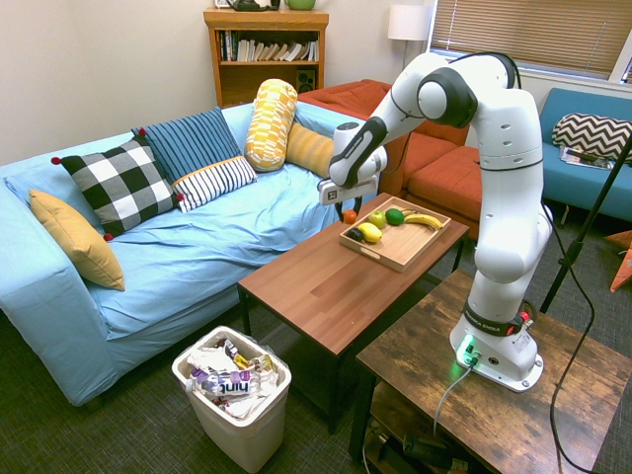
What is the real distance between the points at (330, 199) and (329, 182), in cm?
6.1
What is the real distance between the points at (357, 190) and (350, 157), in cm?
26.5
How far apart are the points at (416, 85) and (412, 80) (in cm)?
1.5
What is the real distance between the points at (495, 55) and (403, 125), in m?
0.237
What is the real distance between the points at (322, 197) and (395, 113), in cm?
42.4
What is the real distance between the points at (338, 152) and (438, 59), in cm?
42.7
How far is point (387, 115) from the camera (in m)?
0.933
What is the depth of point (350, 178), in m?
1.074
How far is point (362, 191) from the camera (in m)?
1.304
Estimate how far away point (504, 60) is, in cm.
76.8
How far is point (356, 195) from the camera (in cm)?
130.5
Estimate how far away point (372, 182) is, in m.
1.295
